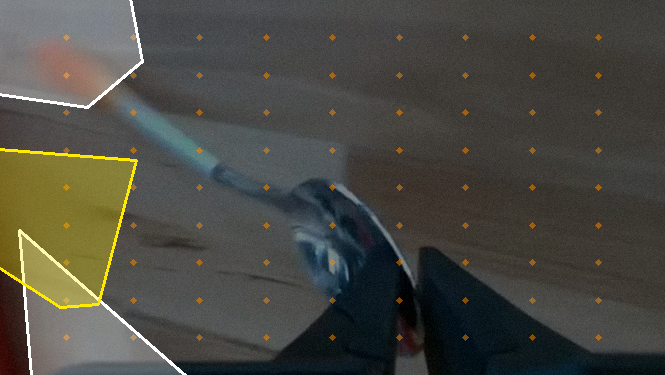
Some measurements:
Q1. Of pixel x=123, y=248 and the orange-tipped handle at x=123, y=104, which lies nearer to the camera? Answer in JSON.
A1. {"value": "orange-tipped handle at x=123, y=104"}

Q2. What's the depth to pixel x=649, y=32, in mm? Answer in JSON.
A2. {"value_mm": 101}

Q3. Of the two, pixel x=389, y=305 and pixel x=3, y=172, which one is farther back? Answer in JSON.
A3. {"value": "pixel x=3, y=172"}

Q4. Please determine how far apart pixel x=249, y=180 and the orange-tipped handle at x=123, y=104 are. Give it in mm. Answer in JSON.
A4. {"value_mm": 55}

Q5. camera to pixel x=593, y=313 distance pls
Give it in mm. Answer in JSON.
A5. {"value_mm": 128}

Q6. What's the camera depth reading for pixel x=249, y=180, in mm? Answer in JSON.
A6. {"value_mm": 160}

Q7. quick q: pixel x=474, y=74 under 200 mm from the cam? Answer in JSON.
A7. {"value": true}

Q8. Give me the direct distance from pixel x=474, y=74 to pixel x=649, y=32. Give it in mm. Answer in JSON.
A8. {"value_mm": 41}

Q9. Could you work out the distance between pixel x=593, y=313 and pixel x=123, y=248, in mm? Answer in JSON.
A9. {"value_mm": 180}

